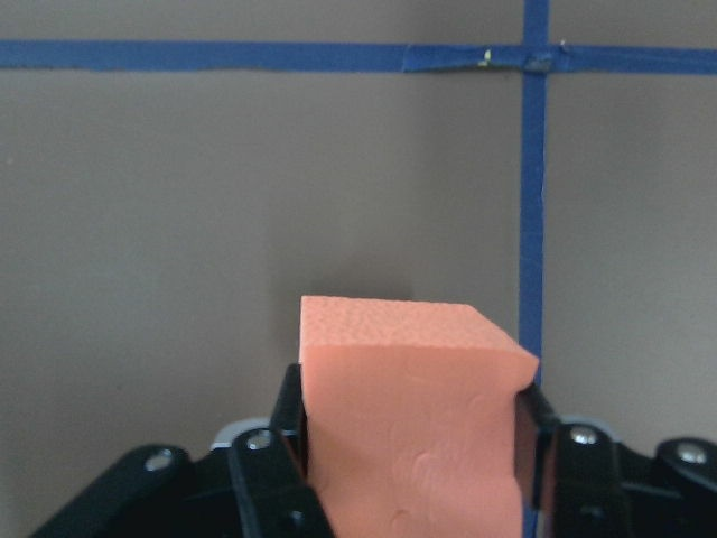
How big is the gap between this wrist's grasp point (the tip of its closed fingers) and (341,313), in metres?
0.032

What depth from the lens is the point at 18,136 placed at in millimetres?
171

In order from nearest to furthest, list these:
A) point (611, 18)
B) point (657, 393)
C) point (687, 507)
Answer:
point (687, 507), point (611, 18), point (657, 393)

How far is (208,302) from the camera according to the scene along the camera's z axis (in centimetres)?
18.6

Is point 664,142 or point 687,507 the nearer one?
point 687,507

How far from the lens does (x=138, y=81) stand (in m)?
0.174

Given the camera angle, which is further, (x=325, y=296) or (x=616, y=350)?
(x=616, y=350)

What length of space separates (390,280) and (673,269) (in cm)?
11.8

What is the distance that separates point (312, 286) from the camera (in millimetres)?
191

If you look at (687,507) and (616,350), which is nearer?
(687,507)

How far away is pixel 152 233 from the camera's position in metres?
0.180

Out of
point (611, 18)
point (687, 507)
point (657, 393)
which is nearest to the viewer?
point (687, 507)

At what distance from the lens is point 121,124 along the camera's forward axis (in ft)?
0.574

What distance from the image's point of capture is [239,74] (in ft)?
0.588

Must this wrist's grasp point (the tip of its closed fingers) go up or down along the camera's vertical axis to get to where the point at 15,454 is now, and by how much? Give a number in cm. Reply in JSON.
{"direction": "down", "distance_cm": 2.6}

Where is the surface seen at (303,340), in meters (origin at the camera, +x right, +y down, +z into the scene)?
(-0.016, 0.018, 0.132)

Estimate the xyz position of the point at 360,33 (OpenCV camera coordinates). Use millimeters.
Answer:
(-3, -82, 184)

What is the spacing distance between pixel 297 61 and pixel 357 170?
1.69 inches

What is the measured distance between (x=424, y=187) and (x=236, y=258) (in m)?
0.072

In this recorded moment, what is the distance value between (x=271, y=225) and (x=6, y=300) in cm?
9.2

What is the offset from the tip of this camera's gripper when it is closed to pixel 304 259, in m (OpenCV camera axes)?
(-0.034, -0.041, 0.030)

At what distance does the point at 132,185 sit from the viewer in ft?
0.583

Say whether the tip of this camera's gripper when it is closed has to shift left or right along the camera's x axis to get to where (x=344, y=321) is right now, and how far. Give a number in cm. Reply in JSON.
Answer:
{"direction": "left", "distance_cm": 1.8}

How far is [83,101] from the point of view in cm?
17.2

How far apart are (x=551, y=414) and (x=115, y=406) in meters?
0.146

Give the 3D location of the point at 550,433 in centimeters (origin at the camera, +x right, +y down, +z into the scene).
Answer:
(4.1, 3.7, 11.6)
